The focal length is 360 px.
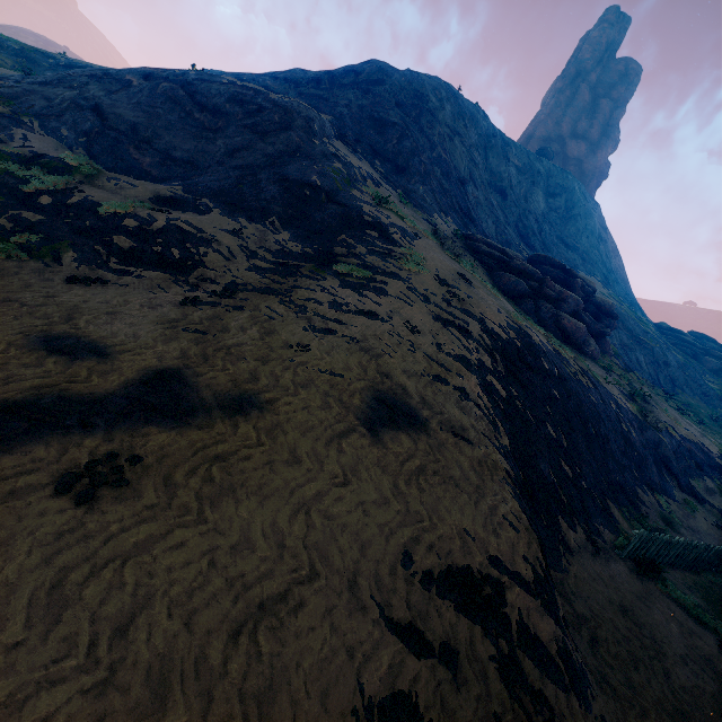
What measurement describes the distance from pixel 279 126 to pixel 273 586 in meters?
22.3

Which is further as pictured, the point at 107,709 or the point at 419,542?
the point at 419,542

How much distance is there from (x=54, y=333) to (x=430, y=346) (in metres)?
8.10

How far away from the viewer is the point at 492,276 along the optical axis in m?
22.2

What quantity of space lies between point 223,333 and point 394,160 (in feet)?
83.4

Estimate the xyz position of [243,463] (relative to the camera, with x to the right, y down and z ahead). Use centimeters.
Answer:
(-161, 139, 492)

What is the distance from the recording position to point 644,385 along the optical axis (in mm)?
27594

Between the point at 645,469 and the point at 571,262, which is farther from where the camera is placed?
the point at 571,262

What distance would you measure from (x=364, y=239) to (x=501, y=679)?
14.0 meters

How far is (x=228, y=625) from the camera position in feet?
10.9

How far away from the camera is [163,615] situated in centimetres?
320

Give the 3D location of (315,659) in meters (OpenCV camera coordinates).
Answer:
(-0.43, 2.84, 3.43)

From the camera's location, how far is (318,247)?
13.9 m

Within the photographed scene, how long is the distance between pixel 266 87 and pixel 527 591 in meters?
38.8

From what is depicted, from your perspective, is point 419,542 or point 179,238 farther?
point 179,238

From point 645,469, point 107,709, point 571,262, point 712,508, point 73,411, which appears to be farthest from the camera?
point 571,262

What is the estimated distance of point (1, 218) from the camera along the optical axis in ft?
35.3

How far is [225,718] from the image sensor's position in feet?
9.36

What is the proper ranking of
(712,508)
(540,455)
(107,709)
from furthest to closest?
(712,508)
(540,455)
(107,709)

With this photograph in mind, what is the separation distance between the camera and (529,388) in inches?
472

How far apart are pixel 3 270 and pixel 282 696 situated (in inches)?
426

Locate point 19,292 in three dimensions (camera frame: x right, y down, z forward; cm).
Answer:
(-726, -145, 768)

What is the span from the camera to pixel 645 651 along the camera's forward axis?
6754mm
